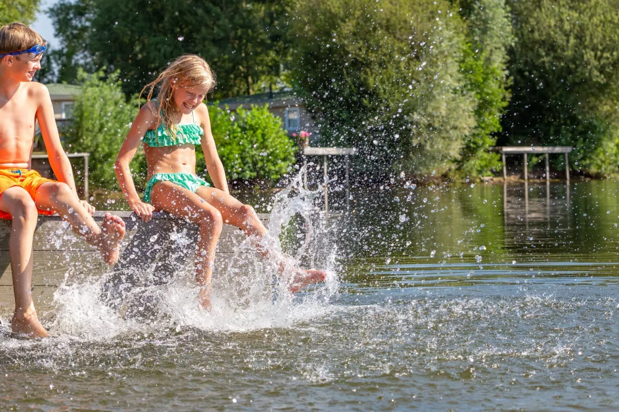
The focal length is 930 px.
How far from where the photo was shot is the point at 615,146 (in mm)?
38919

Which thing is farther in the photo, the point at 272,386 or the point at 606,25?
the point at 606,25

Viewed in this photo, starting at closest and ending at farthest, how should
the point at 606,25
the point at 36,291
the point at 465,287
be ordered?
1. the point at 36,291
2. the point at 465,287
3. the point at 606,25

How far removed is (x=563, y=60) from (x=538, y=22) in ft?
5.98

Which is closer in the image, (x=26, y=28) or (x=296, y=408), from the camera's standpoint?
(x=296, y=408)

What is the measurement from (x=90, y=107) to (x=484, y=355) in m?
24.6

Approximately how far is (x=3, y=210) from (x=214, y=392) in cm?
208

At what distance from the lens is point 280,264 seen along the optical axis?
6.23m

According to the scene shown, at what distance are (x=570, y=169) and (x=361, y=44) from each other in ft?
39.0

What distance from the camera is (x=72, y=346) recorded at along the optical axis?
5.26 m

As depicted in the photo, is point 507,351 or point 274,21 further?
point 274,21

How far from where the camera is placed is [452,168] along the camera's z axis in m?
33.6

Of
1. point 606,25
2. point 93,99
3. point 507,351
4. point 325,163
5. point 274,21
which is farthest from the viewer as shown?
point 274,21

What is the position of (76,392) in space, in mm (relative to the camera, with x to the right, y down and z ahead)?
(-1075, 864, 4288)

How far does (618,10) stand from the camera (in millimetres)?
37228

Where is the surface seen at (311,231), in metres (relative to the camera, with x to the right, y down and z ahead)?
(0.03, 0.38, 13.99)

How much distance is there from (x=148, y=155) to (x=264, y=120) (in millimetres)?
23411

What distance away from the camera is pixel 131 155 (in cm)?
613

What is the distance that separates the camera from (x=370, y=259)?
385 inches

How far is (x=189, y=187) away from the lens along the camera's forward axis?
6058 millimetres

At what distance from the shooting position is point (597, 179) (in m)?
36.5

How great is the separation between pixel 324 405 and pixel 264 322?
1947 mm

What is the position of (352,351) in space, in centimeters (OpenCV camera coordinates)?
(23, 78, 505)
